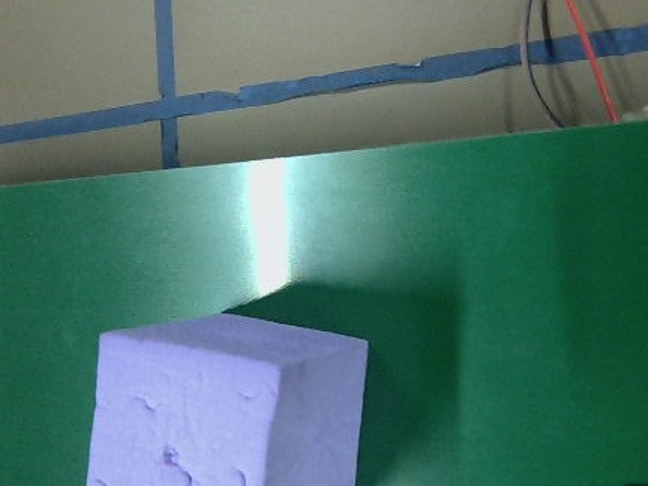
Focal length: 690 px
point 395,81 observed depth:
30 centimeters.
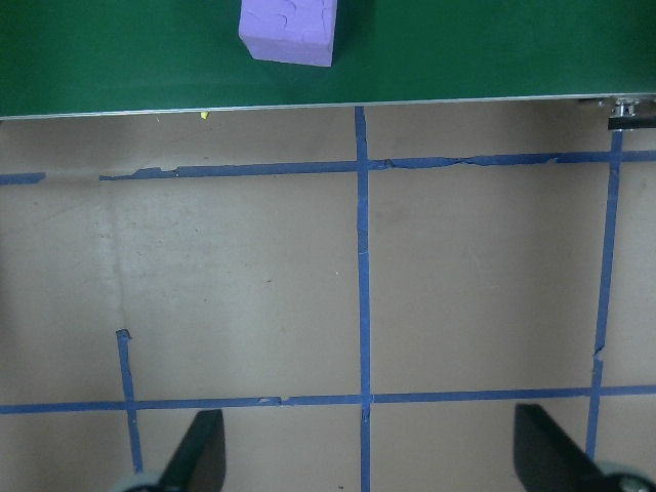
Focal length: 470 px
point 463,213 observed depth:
46 centimeters.
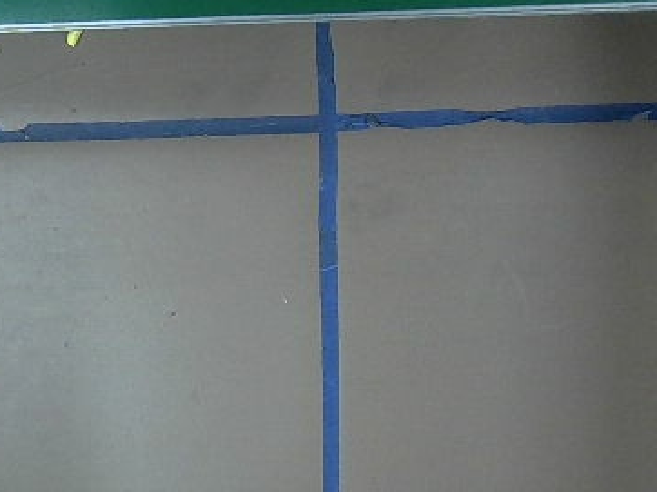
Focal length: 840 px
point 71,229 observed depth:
49 centimeters.
